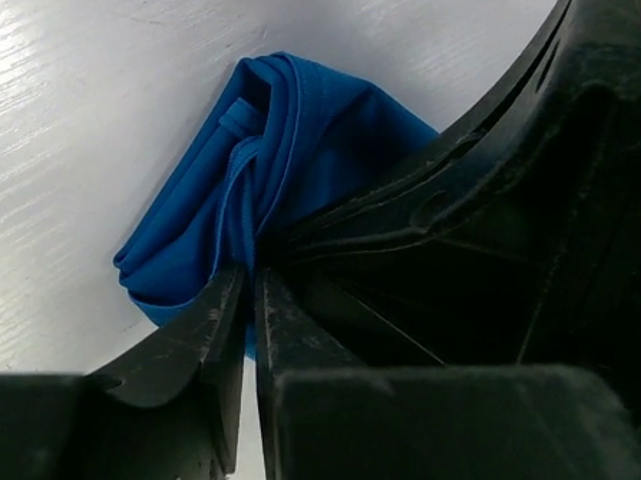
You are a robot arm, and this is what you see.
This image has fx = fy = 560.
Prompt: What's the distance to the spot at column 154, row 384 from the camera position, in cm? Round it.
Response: Approximately 7 centimetres.

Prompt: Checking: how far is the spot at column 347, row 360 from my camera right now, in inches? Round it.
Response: Approximately 3 inches.

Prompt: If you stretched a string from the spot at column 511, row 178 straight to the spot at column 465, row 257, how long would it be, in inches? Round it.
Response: Approximately 1 inch.

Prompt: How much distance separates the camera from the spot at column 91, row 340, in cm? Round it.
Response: Approximately 16 centimetres.

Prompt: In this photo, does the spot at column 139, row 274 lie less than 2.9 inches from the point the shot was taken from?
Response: No.

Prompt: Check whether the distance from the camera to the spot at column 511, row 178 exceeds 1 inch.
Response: Yes.

